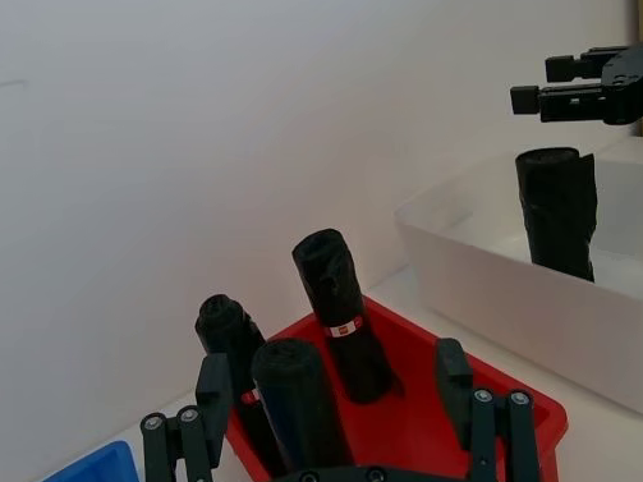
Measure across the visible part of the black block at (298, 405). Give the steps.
True size ≈ 3.8 cm
Edge pixels: (268, 416), (333, 394)
Size in the image = √((333 − 268)² + (416 − 394)²) = 69 px
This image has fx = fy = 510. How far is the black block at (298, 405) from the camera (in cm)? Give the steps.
Depth = focal length × true size ÷ size in the image = 510 × 3.8 ÷ 69 = 28.1 cm
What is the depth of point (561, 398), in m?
0.398
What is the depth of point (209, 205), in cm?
51.2
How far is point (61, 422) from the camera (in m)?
0.478
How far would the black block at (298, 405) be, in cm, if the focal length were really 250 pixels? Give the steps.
Depth = focal length × true size ÷ size in the image = 250 × 3.8 ÷ 69 = 13.8 cm
